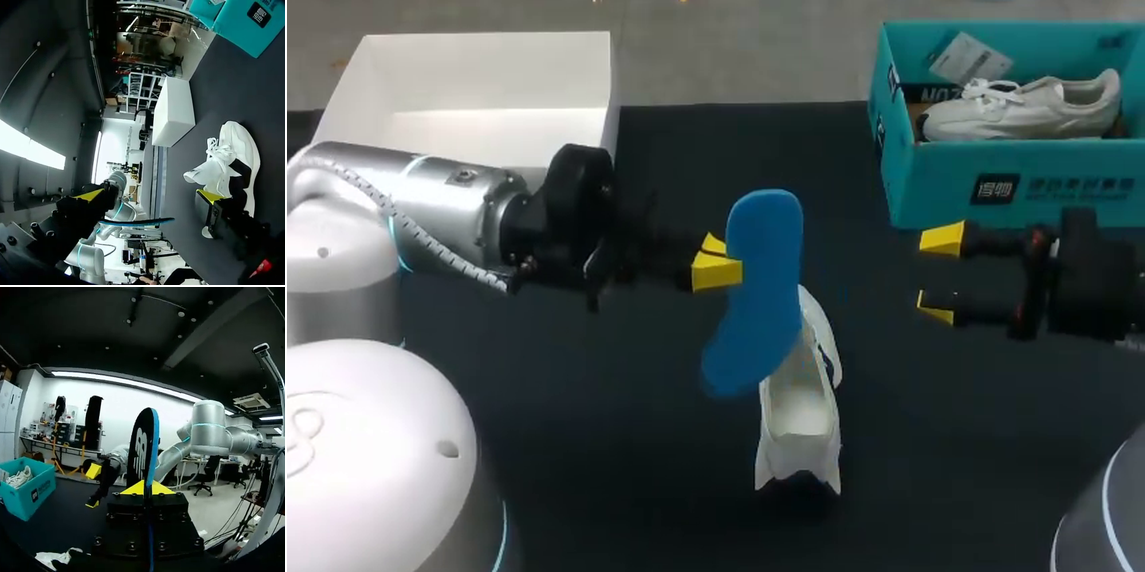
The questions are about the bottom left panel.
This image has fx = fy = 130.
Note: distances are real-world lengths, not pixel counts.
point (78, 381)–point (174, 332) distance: 2.75 metres
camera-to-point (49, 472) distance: 0.54 metres
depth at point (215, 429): 0.34 metres
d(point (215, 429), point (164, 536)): 0.37 metres
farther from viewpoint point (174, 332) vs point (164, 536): Point (174, 332)
